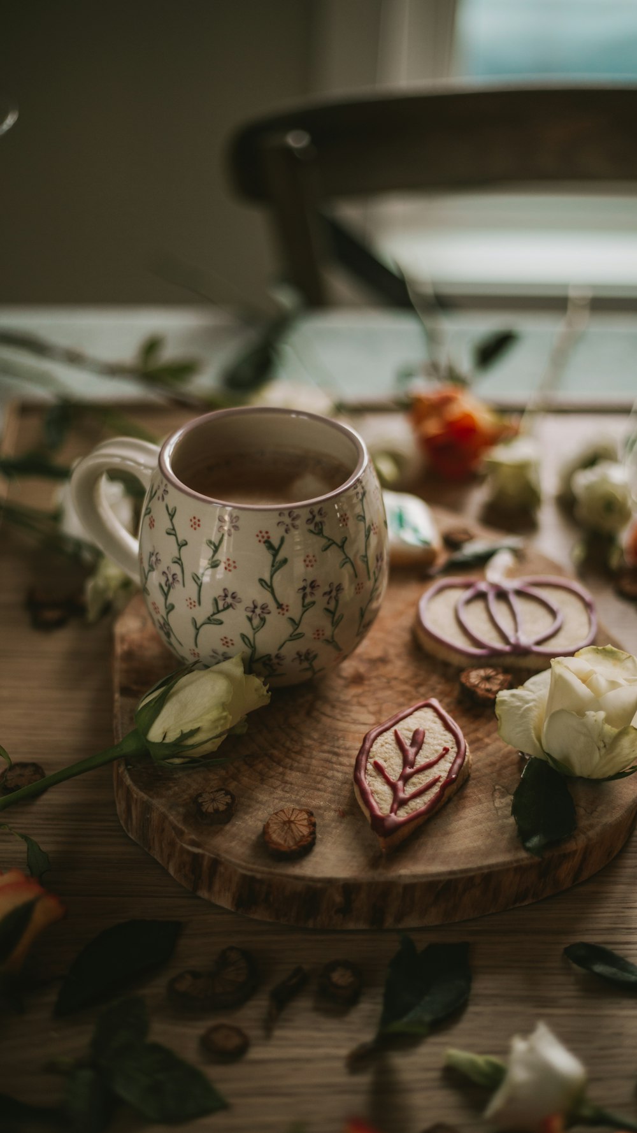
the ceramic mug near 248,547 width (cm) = 12.0
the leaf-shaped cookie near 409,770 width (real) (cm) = 3.6
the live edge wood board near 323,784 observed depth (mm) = 475
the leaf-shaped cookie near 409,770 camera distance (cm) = 46.7
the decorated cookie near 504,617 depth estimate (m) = 0.545
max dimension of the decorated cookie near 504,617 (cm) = 7.3
